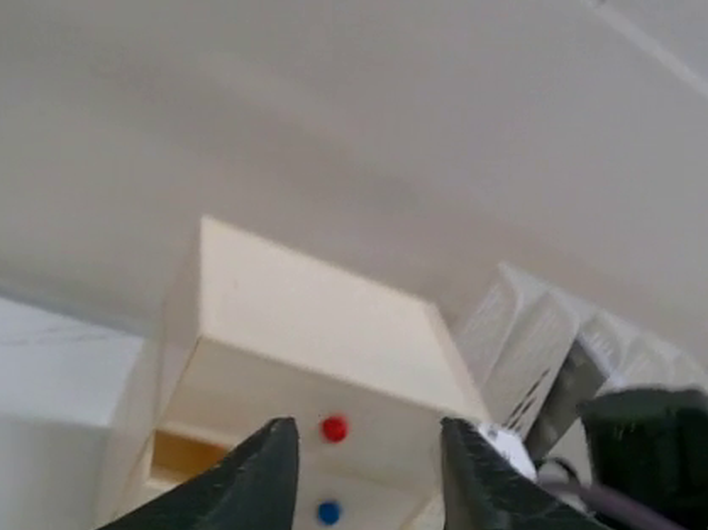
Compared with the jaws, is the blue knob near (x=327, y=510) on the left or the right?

Left.

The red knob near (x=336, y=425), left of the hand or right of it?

Left.

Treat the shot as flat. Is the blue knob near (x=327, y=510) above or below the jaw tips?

Below.

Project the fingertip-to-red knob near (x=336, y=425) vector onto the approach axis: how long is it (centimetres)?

17.2 cm.

